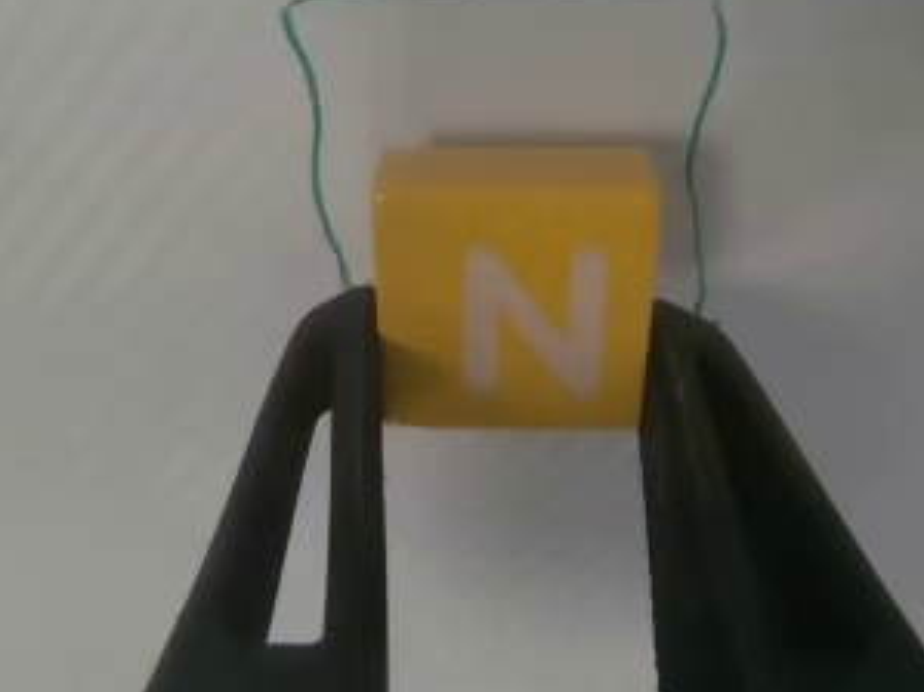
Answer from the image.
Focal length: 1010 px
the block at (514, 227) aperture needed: 31 millimeters.
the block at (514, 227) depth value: 110 millimeters.
